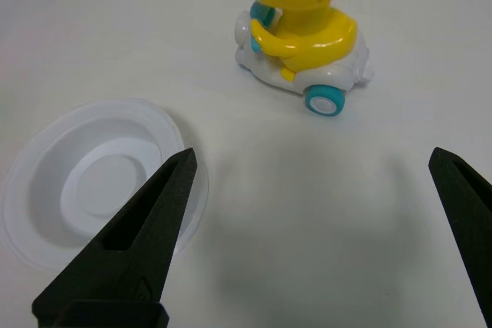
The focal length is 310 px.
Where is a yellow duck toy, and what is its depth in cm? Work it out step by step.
Location: (311, 38)
Edges: (255, 40), (355, 40)
Size in pixels = 355 - 255 = 100 px
Real size ≈ 5.6 cm
Distance from the camera = focal length * real size / size in pixels = 310 * 5.6 / 100 = 17.4 cm
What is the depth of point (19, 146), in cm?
22.1
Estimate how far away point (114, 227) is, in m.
0.080
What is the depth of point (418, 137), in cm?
20.0
